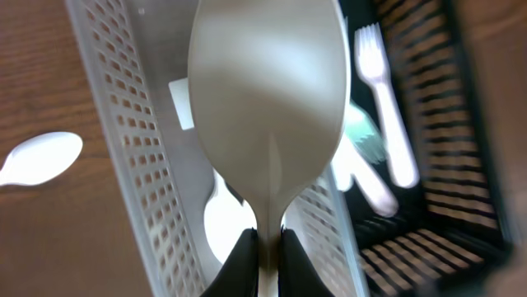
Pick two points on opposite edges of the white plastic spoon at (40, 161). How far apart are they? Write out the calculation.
True size ≈ 3.9 cm
Endpoints: (32, 137), (47, 180)
Size in the image = √((47 - 32)² + (180 - 137)²) = 46 px
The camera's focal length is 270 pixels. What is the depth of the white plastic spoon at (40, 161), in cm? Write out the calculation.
Depth = focal length × true size / size in the image = 270 × 3.9 / 46 = 22.9 cm
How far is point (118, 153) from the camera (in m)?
0.157
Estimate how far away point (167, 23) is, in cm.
24.0
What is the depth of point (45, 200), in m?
0.229
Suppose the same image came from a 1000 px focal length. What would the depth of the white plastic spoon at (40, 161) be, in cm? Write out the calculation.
Depth = focal length × true size / size in the image = 1000 × 3.9 / 46 = 84.8 cm
